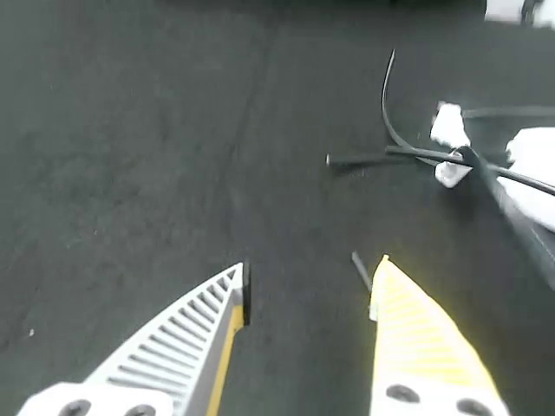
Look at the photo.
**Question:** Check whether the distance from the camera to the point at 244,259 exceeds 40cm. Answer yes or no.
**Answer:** No

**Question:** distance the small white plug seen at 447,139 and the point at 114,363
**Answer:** 27.3cm

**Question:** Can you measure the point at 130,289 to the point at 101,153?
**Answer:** 10.6cm

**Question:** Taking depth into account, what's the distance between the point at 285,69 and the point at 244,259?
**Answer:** 17.4cm

